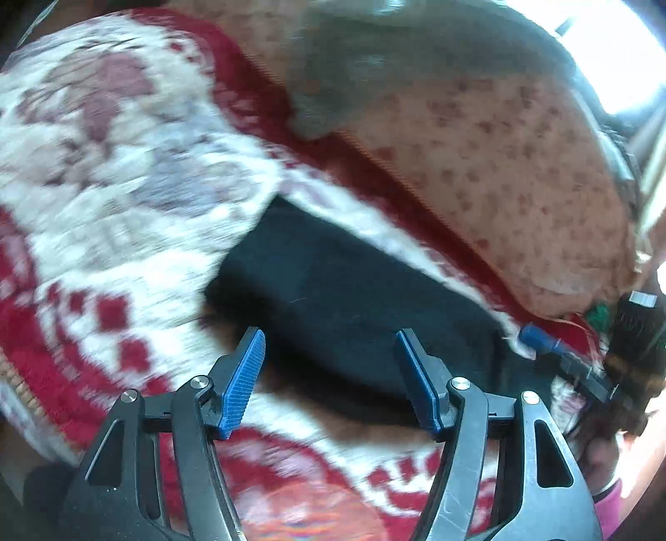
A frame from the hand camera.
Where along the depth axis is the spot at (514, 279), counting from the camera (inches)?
The camera is 18.8 inches from the spot at (514, 279).
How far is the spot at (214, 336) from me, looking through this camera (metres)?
It's about 0.149 metres away.
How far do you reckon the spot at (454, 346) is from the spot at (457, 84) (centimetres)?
Straight line: 45.3 centimetres.
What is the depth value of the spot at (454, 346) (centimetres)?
20.0 centimetres or so.
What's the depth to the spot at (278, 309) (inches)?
About 5.7 inches.
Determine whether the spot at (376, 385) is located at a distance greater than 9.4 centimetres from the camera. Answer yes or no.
yes
